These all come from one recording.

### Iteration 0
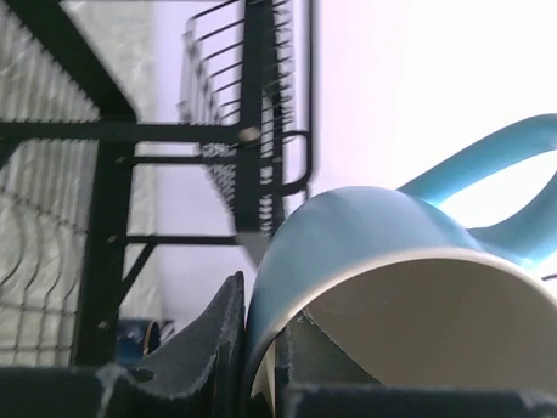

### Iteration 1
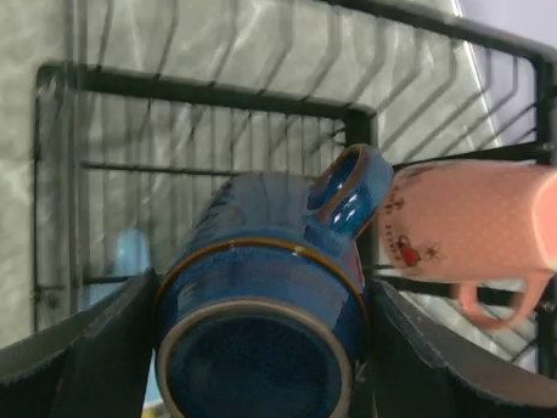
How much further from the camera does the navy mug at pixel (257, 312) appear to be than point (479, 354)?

2.1 cm

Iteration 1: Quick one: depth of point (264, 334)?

10.9 cm

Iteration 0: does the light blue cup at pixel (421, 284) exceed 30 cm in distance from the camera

No

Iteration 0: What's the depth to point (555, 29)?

85.1 cm

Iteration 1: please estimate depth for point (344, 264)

12.3 cm

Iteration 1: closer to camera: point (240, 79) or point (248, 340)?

Point (248, 340)

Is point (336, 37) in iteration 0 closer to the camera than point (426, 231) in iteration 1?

No

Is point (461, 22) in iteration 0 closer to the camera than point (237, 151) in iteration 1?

No

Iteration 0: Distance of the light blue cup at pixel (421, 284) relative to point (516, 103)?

83.0 cm

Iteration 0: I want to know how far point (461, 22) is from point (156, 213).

64.7 cm

